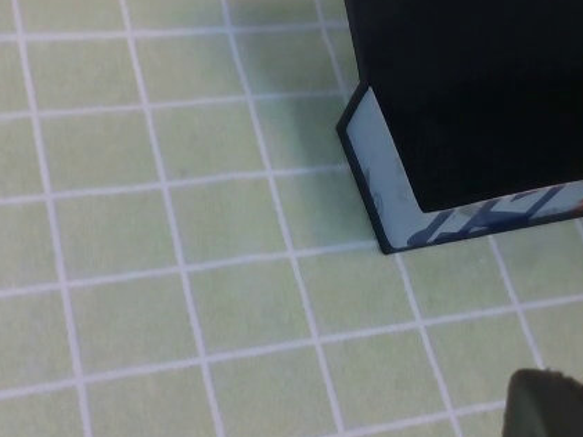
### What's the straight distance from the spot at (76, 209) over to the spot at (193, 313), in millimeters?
approx. 66 millimeters

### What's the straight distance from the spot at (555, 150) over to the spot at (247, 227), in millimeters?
approx. 134 millimeters

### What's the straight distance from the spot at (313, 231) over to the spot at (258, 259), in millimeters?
approx. 30 millimeters

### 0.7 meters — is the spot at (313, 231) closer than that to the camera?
yes

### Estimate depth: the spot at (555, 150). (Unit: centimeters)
approx. 36.1 centimeters

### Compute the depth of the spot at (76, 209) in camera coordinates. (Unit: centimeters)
approx. 34.7 centimeters

